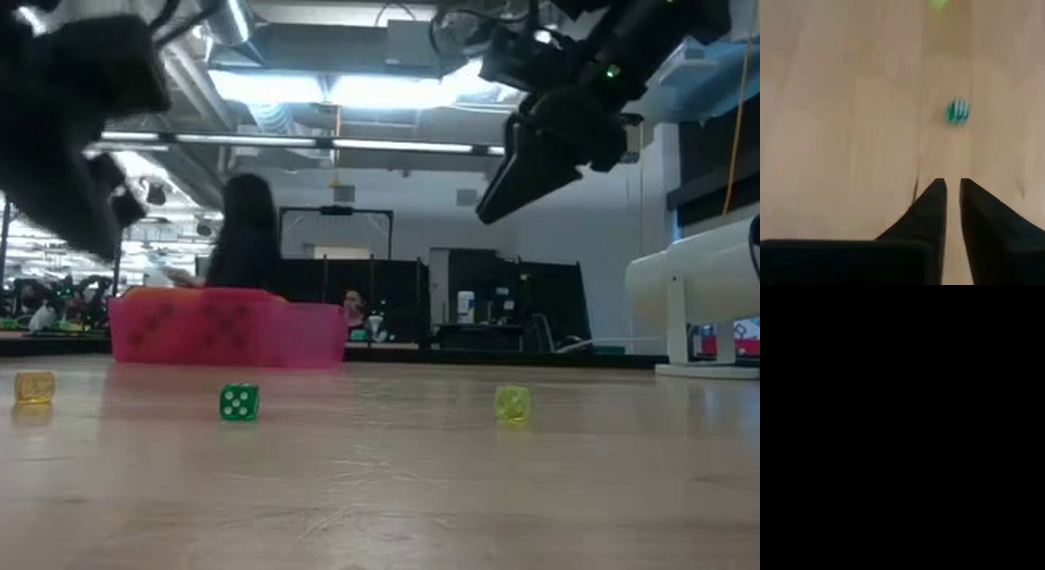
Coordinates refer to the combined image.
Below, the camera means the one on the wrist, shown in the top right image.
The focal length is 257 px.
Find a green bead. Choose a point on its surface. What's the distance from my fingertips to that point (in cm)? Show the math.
Where the fingertips would meet: pixel (949, 189), depth ≈ 11.0 cm
Green bead: pixel (957, 112), depth ≈ 21.1 cm
Forward = object depth - fingertip depth = 21.1 - 11.0 = 10.1 cm
Right of the fingertips ≈ 1.6 cm
Down from the fingertips ≈ -4.6 cm
Straight-line distance = sqrt(forward^2 + right^2 + down^2) = sqrt(10.1^2 + 1.6^2 + (-4.6)^2) = 11.2 cm
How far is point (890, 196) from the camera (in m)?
0.18
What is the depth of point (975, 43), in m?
0.26
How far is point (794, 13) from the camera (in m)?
0.20
